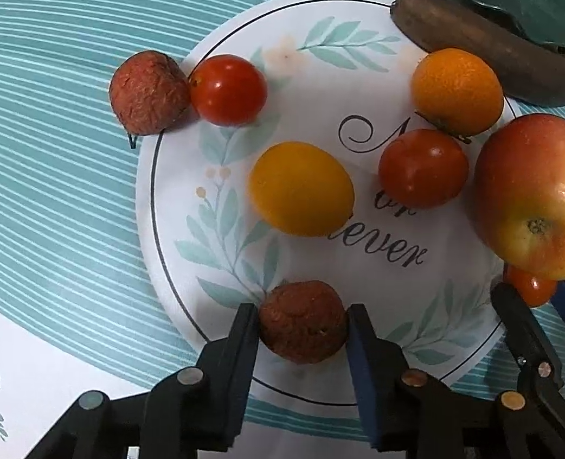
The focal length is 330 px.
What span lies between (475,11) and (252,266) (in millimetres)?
171

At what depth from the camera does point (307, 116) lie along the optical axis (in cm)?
13.1

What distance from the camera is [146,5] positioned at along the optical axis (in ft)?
0.40

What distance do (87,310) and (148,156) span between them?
0.225 feet

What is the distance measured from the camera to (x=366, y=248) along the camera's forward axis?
134 millimetres

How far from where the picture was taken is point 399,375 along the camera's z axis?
0.243 ft

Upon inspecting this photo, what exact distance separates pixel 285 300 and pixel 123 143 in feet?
0.29

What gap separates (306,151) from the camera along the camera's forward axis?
0.349 feet

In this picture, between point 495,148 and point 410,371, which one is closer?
point 410,371

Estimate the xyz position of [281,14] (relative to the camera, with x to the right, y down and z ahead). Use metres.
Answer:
(-0.002, -0.097, 0.129)

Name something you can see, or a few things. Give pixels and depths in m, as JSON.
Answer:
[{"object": "white round tablecloth", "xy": [27, 215], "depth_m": 0.116}]

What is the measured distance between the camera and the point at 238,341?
93 millimetres

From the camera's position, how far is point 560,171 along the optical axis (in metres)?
0.08

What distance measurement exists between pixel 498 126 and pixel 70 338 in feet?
0.76

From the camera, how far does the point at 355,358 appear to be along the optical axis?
3.93 inches

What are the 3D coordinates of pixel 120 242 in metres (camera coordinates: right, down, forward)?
(-0.064, 0.005, 0.122)

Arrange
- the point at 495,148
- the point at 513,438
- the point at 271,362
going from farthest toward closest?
the point at 271,362 → the point at 495,148 → the point at 513,438

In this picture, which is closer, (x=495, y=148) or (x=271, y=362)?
(x=495, y=148)
